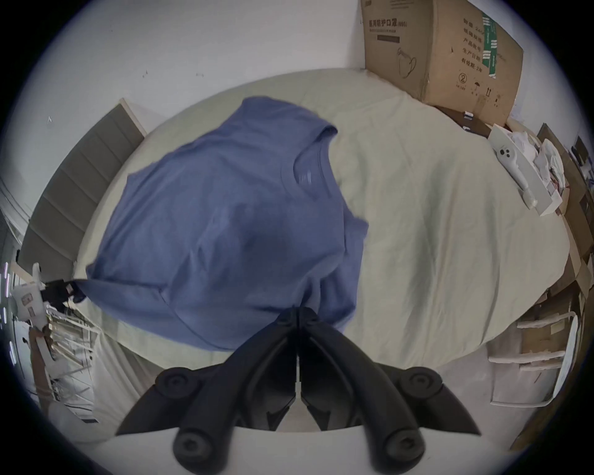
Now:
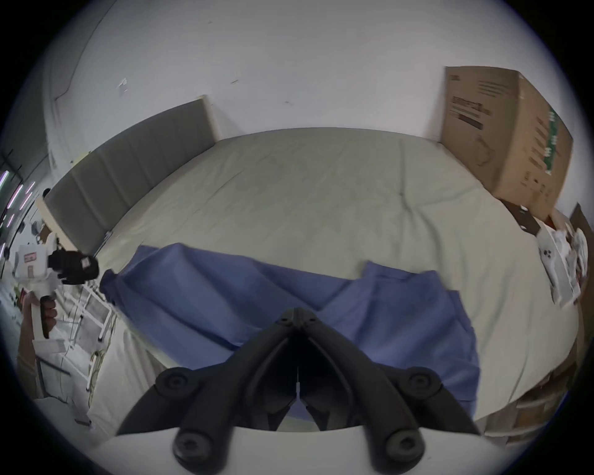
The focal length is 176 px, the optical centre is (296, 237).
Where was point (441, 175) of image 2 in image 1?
[352, 93]
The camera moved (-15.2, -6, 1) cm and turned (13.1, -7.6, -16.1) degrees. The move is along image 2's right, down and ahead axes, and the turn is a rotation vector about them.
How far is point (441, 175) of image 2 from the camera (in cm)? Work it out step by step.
Match in image 1: (352, 93)
Lens distortion: too large to triangulate
Depth by eye ≈ 42.2 cm
